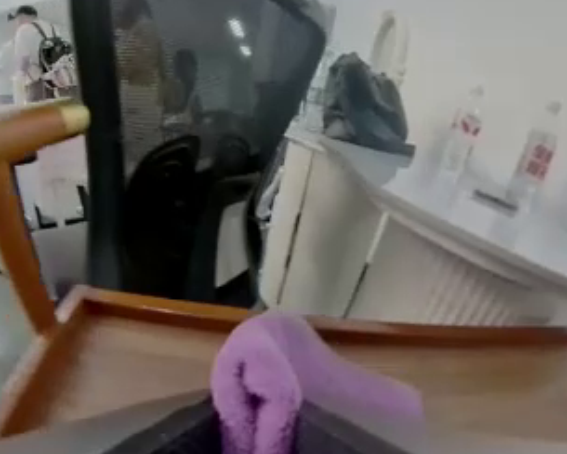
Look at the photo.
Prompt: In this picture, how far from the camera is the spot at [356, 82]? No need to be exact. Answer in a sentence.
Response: Seen from the camera, the spot at [356, 82] lies at a depth of 67 cm.

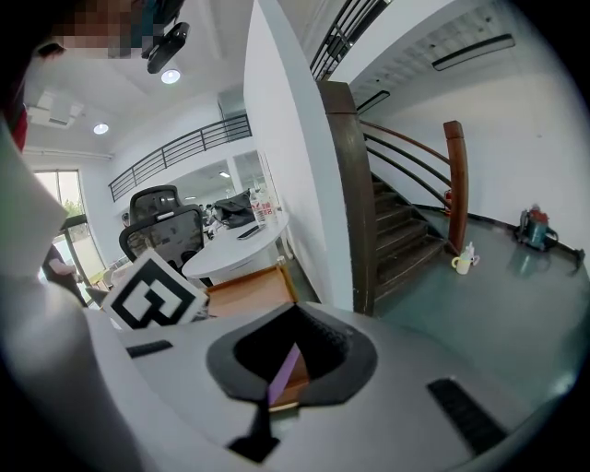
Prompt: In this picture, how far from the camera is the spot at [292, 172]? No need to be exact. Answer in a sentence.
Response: Seen from the camera, the spot at [292, 172] lies at a depth of 68 cm.

